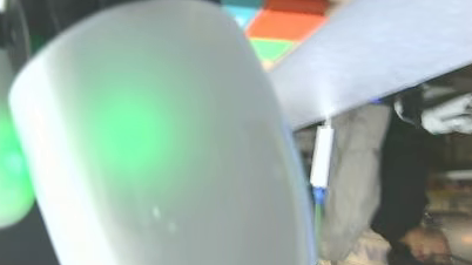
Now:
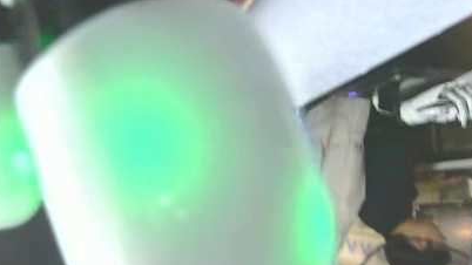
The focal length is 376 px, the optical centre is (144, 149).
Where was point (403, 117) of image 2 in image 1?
[424, 126]
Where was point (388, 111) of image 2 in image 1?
[409, 119]
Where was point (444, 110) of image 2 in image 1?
[468, 121]
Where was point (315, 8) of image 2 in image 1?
[387, 19]
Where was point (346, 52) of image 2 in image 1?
[403, 64]
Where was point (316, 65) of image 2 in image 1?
[366, 75]
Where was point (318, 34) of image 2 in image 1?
[380, 45]
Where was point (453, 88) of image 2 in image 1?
out of view
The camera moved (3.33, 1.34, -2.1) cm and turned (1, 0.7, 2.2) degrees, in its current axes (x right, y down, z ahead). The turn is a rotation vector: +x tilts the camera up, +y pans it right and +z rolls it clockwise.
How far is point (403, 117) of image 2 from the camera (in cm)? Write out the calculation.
Match in image 1: (424, 126)
Lens distortion: too large to triangulate
Estimated depth ≈ 124.2 cm
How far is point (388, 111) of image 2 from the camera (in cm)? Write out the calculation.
Match in image 1: (409, 119)
Lens distortion: too large to triangulate
Estimated depth ≈ 125.4 cm
